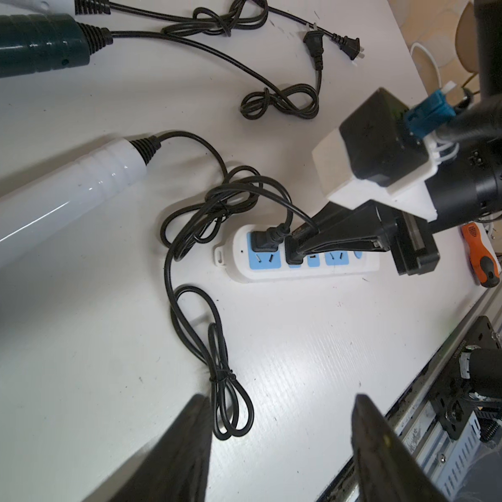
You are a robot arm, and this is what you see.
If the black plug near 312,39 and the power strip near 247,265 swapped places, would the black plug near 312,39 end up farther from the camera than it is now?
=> No.
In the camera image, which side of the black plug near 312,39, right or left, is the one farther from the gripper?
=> Right.
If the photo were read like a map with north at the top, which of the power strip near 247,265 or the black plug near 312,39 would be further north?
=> The black plug.
